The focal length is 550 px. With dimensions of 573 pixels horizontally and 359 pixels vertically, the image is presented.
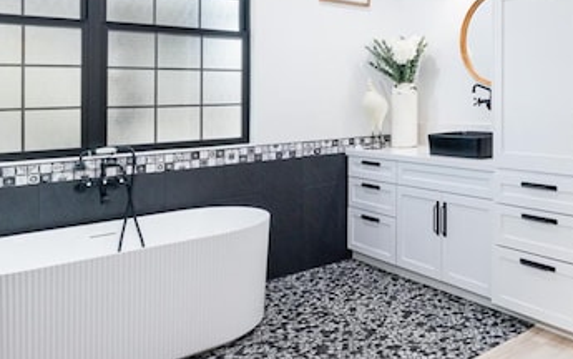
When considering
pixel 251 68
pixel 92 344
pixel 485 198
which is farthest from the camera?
pixel 251 68

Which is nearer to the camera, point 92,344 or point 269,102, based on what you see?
point 92,344

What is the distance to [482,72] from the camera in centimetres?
374

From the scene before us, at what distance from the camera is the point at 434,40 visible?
4087mm

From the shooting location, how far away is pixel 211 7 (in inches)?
146

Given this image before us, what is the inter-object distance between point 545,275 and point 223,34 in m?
2.49

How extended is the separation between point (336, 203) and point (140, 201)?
4.68ft

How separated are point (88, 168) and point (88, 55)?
64 cm

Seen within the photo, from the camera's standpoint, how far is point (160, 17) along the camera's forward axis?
3.53 metres

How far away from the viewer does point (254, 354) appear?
9.40ft

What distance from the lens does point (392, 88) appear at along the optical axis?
4.20 m

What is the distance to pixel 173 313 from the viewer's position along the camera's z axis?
2806mm

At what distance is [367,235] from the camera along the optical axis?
13.4ft

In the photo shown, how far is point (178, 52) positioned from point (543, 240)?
97.4 inches

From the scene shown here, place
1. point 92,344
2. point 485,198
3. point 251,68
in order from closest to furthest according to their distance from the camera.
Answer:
1. point 92,344
2. point 485,198
3. point 251,68

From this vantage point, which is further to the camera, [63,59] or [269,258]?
[269,258]

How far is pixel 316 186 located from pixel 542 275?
178 cm

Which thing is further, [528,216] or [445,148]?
[445,148]

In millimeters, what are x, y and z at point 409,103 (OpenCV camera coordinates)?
(917, -562, 4002)

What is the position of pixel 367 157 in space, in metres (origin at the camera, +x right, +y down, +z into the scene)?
(0.59, -0.16, 3.96)

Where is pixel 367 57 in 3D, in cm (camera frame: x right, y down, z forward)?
(64, -96, 425)

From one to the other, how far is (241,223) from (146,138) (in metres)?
0.79

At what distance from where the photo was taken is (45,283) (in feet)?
8.22
